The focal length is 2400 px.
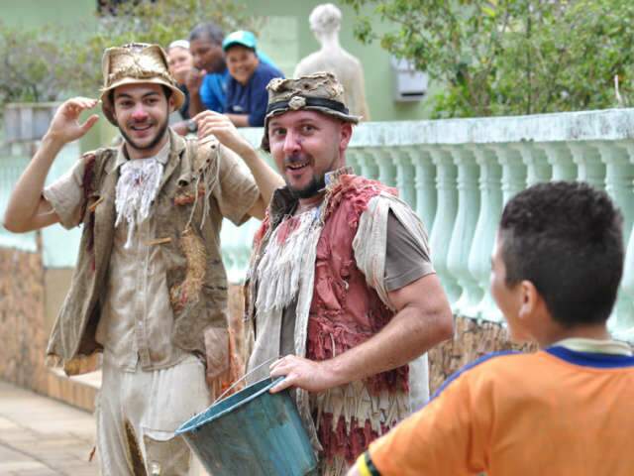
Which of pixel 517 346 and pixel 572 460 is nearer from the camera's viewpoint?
pixel 572 460

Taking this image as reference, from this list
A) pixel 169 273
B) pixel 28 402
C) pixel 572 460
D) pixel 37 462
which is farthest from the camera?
pixel 28 402

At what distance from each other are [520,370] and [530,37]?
1139 cm

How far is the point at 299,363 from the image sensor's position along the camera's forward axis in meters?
6.24

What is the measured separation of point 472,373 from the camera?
452 cm

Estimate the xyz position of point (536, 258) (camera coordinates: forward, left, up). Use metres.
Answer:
(4.54, -0.41, -0.04)

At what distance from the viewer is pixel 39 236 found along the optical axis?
63.4 ft

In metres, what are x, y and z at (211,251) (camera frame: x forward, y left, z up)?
(8.97, 0.39, -0.05)

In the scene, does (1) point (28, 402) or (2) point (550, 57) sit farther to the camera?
(1) point (28, 402)

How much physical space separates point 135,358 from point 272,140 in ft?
6.90

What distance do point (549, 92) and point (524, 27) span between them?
3.76 feet

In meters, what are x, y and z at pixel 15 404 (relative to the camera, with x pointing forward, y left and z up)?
(18.29, 2.30, -1.26)

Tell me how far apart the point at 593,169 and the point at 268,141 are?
270cm

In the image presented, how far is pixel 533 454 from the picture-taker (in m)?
4.44

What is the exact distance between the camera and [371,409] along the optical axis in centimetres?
643

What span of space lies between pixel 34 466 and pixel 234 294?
1.99 meters

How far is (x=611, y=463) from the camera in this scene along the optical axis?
4.42 metres

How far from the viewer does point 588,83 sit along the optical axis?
15373mm

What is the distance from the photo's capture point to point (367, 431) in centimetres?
639

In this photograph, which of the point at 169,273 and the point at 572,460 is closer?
the point at 572,460

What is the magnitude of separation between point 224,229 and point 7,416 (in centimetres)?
265

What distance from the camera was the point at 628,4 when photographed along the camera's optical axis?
14674 mm

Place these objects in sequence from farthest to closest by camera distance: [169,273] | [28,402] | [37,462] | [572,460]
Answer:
[28,402], [37,462], [169,273], [572,460]
